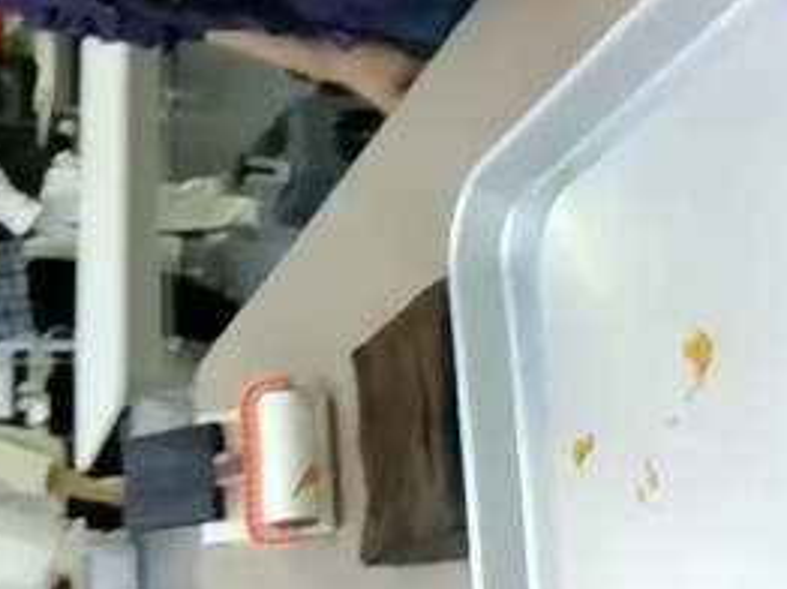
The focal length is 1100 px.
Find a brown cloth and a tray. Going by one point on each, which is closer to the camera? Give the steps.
Brown cloth: pixel (404, 365), depth ~ 71.7 cm
Tray: pixel (698, 464), depth ~ 43.8 cm
Depths: 43.8 < 71.7
Closer: tray
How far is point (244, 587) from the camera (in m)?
1.119
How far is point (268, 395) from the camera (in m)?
0.879
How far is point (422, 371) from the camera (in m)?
0.687
